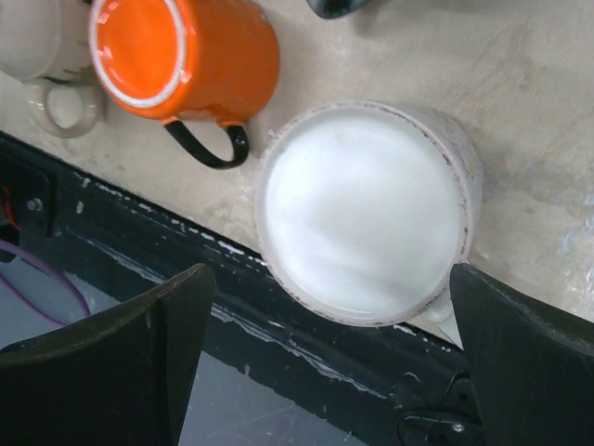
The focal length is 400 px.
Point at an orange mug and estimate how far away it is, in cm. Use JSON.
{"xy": [185, 53], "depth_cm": 21.4}
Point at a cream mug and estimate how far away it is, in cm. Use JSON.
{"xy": [29, 32], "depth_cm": 25.9}
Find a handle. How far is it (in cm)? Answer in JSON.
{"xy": [176, 129], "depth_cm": 24.1}
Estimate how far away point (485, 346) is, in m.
0.116
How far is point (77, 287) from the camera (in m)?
0.423
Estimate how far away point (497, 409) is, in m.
0.108
